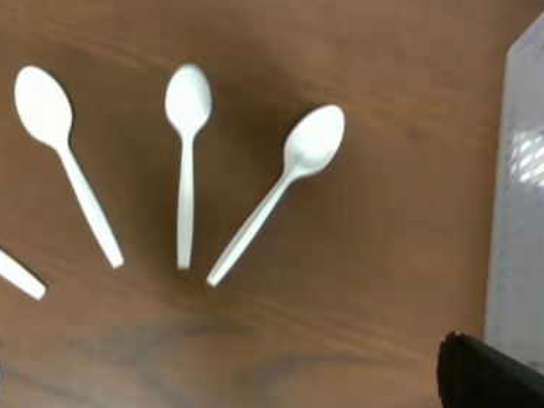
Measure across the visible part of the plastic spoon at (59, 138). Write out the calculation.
Actual size ≈ 17.2 cm
Endpoints: (24, 68), (121, 263)
Size in pixels = √((121 - 24)² + (263 - 68)²) = 218 px
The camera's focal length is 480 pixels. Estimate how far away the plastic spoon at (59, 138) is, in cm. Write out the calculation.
Depth = focal length × actual size / size in pixels = 480 × 17.2 / 218 = 37.9 cm
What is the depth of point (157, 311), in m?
0.337
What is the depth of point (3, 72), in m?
0.385
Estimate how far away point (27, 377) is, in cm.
31.8
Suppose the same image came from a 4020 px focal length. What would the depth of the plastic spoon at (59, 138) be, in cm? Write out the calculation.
Depth = focal length × actual size / size in pixels = 4020 × 17.2 / 218 = 317.2 cm
